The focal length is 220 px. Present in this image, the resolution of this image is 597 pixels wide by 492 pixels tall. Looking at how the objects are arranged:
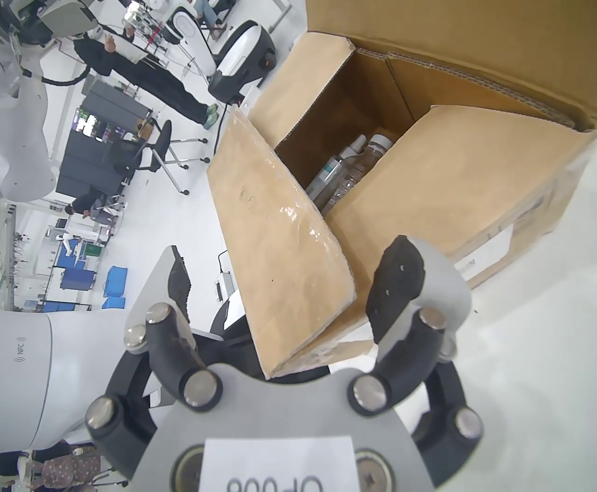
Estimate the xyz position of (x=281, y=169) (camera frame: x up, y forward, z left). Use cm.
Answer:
(5.9, 19.4, 0.8)

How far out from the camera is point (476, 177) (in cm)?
11.4

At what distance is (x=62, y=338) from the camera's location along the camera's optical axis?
0.340 meters

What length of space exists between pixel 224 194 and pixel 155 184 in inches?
142.93

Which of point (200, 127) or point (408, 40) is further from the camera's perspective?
point (200, 127)

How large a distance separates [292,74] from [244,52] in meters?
2.021

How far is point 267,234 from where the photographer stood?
0.194 meters

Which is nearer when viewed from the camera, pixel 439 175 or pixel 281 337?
pixel 439 175

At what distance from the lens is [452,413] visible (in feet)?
0.201

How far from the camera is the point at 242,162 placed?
255 mm

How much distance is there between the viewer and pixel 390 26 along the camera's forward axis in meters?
0.150

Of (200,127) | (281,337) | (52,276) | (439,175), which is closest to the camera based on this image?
(439,175)

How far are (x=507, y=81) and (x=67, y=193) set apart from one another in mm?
5855

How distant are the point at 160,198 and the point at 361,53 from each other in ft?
10.928

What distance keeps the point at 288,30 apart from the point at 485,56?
255.5 cm

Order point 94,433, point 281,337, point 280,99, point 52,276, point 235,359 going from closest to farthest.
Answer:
point 94,433 → point 281,337 → point 280,99 → point 235,359 → point 52,276

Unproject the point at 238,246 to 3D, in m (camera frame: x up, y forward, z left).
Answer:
(-0.009, 0.229, 0.053)

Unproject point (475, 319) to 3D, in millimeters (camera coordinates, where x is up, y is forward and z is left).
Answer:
(-81, 211, -185)

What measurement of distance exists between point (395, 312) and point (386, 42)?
198 mm

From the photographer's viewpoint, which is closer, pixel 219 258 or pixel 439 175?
pixel 439 175

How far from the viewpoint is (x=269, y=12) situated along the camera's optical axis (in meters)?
2.331

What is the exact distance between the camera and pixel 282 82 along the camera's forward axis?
265 millimetres

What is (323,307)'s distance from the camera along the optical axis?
5.27 inches
